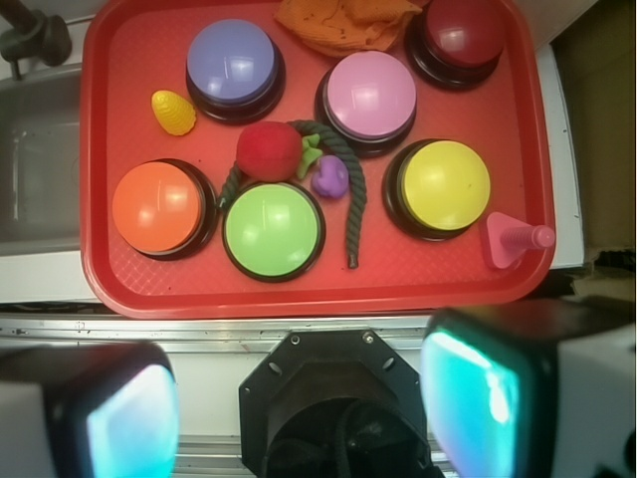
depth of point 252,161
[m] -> 0.238 m.
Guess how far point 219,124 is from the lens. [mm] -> 287 mm.
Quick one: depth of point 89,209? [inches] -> 10.5 in.
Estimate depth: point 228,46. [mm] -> 249 mm.
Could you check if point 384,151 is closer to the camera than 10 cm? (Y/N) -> N.
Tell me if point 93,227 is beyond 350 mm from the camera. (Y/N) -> N.
